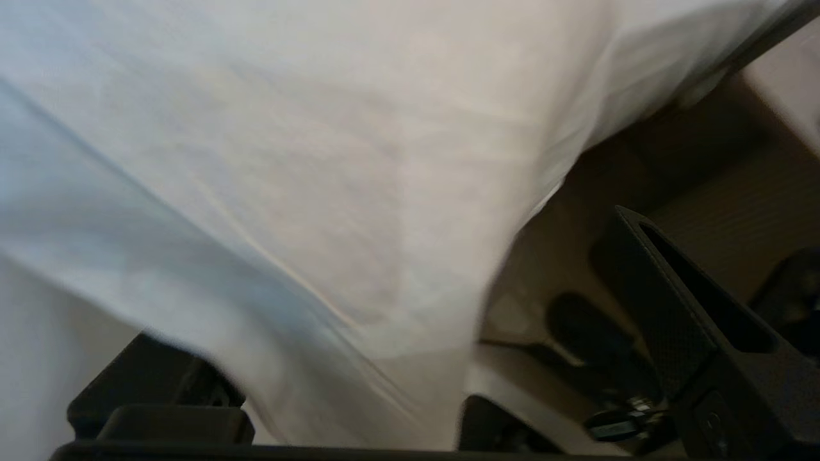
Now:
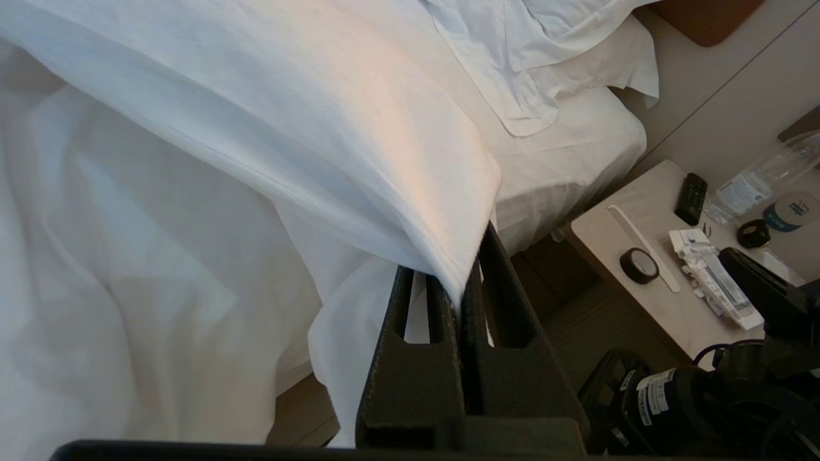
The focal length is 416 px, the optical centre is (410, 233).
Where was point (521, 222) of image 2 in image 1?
[667, 69]
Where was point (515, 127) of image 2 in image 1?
out of view
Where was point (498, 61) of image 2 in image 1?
out of view
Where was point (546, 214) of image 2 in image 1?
[704, 54]
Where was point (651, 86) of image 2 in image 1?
out of view
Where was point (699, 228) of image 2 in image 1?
out of view
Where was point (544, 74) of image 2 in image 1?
out of view
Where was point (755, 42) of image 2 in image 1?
out of view
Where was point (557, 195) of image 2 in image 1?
[731, 22]
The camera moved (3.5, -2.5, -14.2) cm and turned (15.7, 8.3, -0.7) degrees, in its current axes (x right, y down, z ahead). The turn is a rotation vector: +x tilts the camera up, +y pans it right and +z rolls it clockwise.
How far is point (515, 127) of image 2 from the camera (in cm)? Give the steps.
Same point in image 1: out of view, so can't triangulate
Depth by eye ≈ 61.9 cm
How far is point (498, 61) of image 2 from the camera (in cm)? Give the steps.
Same point in image 1: out of view, so can't triangulate
Depth by eye ≈ 66.4 cm
